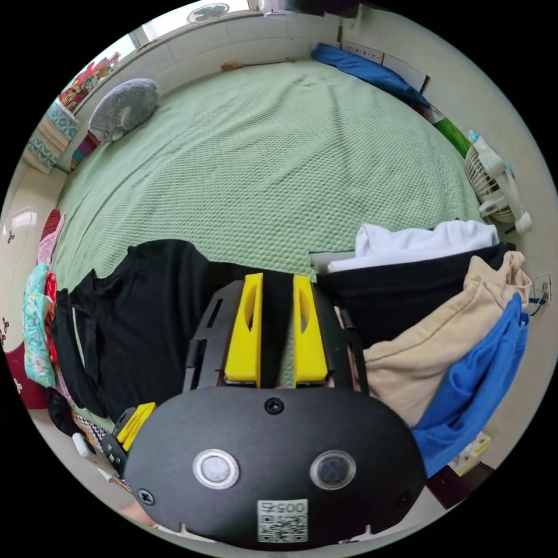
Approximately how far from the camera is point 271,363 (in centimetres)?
19.3

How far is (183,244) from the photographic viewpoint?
214 millimetres

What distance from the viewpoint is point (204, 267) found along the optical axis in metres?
0.203

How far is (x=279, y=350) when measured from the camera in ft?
0.633

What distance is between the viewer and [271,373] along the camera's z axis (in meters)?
0.192

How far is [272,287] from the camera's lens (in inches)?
7.77

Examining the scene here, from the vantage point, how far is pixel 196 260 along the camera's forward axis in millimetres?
207

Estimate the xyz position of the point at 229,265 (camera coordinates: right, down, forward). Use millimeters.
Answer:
(-65, -24, 200)

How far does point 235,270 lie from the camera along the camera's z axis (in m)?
0.198

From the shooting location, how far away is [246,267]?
0.640 feet

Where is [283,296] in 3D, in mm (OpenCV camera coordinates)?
(4, 16, 200)
